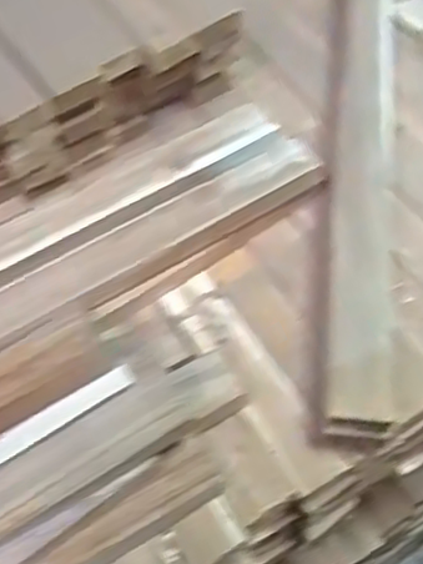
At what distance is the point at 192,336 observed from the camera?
0.756m

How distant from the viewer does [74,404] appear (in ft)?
2.025

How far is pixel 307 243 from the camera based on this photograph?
0.768 meters

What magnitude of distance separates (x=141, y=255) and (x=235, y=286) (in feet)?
0.347

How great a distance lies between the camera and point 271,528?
0.660 meters

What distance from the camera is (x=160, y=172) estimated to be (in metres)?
0.804

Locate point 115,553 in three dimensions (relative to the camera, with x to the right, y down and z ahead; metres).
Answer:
(-0.080, 0.225, 0.627)

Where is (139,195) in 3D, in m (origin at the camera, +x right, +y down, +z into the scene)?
(-0.074, -0.089, 0.798)

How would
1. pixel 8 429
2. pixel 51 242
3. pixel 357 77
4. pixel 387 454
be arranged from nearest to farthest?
pixel 8 429, pixel 387 454, pixel 51 242, pixel 357 77

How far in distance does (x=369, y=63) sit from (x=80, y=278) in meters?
0.401

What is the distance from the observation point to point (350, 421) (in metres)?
0.626

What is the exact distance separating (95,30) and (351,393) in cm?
60.5

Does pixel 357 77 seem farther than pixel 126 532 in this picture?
Yes

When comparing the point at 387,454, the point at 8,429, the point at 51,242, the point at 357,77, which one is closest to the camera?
the point at 8,429

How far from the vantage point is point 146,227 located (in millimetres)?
775

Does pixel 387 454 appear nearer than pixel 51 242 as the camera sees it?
Yes

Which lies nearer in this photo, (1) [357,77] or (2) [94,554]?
(2) [94,554]

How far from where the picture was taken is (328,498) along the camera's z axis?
66.3 cm

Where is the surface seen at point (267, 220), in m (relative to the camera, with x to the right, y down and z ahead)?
(0.058, -0.063, 0.792)

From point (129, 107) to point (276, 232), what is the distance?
0.247 metres

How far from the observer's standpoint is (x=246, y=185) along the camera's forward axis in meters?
0.779

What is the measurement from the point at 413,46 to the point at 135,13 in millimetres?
347

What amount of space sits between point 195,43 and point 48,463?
48.0cm
